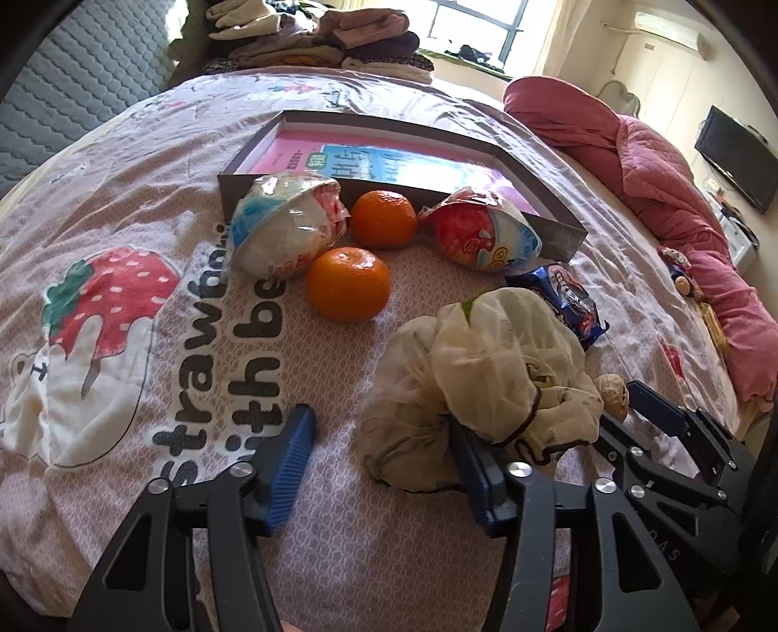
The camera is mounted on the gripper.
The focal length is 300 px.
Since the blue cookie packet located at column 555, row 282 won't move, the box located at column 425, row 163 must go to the right in the image to meet it.
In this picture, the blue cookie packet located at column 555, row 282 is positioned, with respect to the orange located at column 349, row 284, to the right.
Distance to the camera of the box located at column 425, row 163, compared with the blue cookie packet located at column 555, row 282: farther.
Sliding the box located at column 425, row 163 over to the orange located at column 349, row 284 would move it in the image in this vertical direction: down.
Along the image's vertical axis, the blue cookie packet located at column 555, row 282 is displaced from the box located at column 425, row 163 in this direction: down.
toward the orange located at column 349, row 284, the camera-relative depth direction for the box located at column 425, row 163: closer
